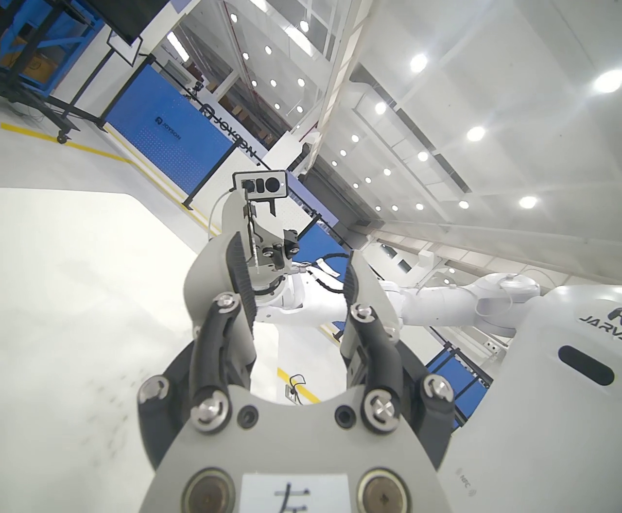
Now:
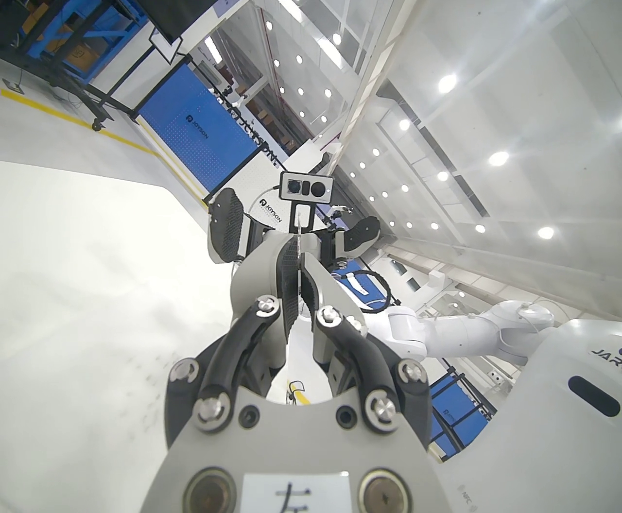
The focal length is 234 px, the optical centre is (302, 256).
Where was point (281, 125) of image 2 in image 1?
[257, 119]
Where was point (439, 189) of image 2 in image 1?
[420, 169]
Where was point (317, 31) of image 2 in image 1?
[283, 20]
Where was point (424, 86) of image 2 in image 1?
[396, 67]
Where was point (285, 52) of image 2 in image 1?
[253, 44]
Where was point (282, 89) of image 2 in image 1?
[254, 82]
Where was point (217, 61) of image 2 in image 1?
[185, 59]
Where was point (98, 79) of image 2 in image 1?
[59, 89]
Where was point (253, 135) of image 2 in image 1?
[229, 132]
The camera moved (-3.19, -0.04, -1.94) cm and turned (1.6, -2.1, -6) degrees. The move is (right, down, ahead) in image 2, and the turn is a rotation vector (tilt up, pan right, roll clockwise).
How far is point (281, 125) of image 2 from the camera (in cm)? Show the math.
Same point in image 1: (257, 119)
Lens distortion: small
With the camera's turn undone = (257, 119) rotated by (-1.6, 2.1, 6) degrees = (280, 125)
Shift in x = 280 - 281 = -1 px, too small to triangulate
Depth by eye ≈ 589.6 cm
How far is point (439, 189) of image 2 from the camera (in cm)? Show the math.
Same point in image 1: (420, 169)
Lens distortion: small
With the camera's turn undone = (420, 169) rotated by (-1.6, 2.1, 6) degrees = (438, 188)
Shift in x = 438 - 439 = -1 px, too small to triangulate
Depth by eye ≈ 444.2 cm
